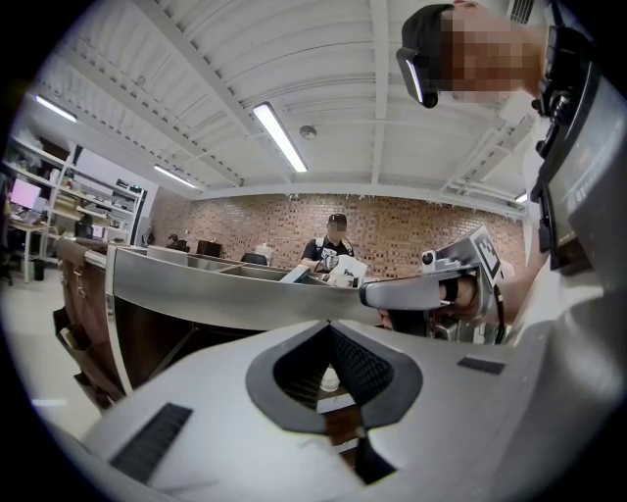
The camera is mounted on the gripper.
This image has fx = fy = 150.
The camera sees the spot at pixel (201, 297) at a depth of 0.16 meters.
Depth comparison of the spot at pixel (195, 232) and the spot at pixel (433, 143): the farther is the spot at pixel (195, 232).
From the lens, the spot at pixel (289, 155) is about 1.68 meters away.
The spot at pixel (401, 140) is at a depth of 1.48 meters.
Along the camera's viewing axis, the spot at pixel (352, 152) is 1.91 meters out.
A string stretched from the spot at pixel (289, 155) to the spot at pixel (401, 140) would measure 1.44 meters.
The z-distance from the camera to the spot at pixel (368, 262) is 2.17 meters.
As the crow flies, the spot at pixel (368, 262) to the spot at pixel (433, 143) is 1.87 meters.
